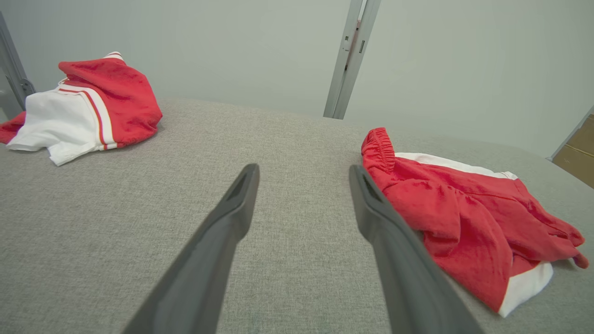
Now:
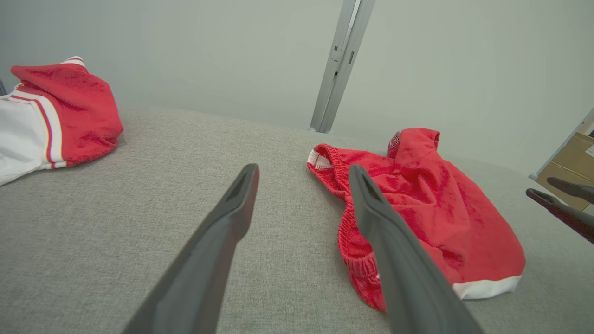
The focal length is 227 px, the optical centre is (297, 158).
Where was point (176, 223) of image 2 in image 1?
[220, 191]
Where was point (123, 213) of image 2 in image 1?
[173, 183]
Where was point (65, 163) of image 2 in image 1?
[116, 145]
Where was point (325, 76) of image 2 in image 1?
[336, 66]
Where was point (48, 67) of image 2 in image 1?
[92, 62]
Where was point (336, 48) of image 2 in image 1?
[346, 38]
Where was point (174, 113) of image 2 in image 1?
[200, 103]
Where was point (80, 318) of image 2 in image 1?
[150, 265]
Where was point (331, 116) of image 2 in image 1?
[343, 106]
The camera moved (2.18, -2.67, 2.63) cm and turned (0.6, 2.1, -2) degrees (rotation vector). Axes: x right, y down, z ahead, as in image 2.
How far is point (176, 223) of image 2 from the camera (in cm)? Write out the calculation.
Match in image 1: (220, 191)
Lens distortion: small
Without the rotation = (220, 191) rotated by (-0.6, -2.1, 2) degrees = (209, 191)
Disparity in x = 209 - 176 = 33 px
Pixels from centre = 209 - 297 = -88 px
Depth = (focal length * move right - pixels from centre * move ahead) / disparity = (227 * 2.18 - (-88) * 2.63) / 33 = (494.86 - (-231.44)) / 33 = 726.3 / 33 = 22.0 cm
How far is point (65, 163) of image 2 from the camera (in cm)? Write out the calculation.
Match in image 1: (116, 145)
Lens distortion: too large to triangulate
Depth by eye: about 23.0 cm
